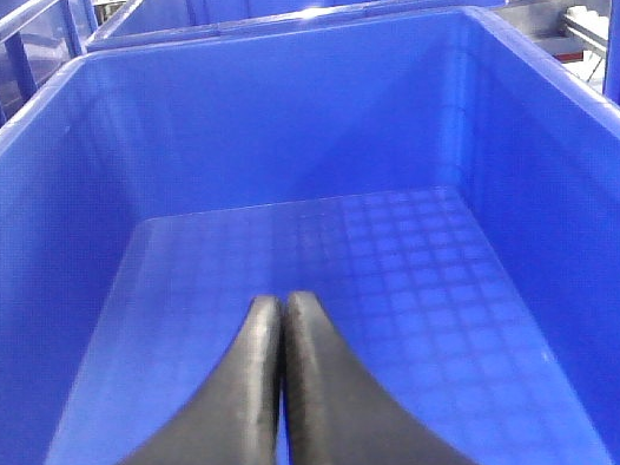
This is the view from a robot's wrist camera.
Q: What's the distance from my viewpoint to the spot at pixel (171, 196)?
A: 520mm
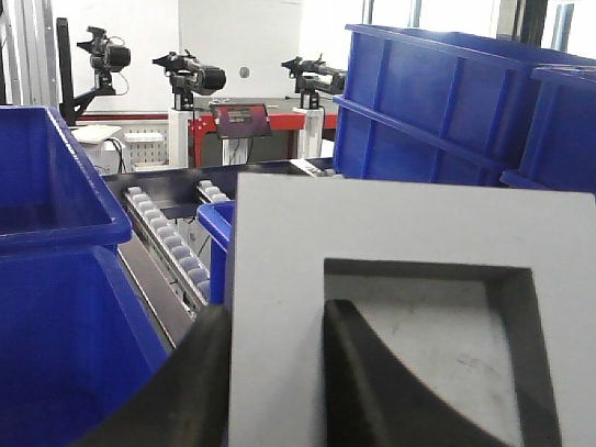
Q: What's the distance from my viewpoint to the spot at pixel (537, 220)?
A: 126mm
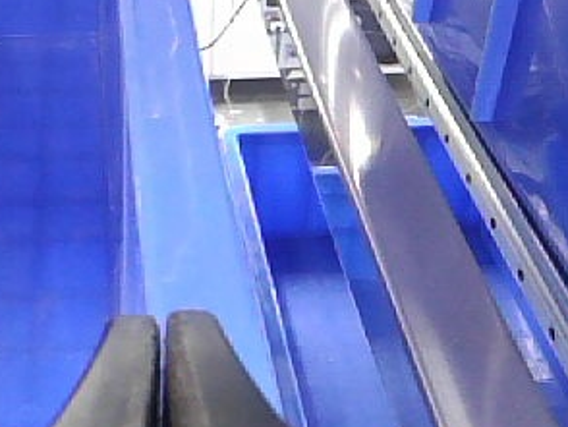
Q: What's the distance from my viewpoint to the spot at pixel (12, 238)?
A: 403mm
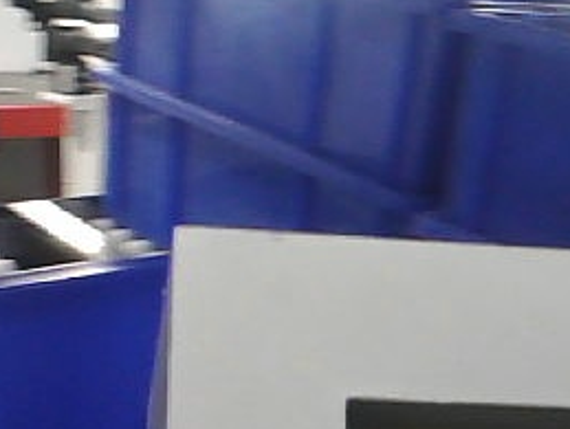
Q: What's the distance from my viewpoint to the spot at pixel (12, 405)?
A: 616mm
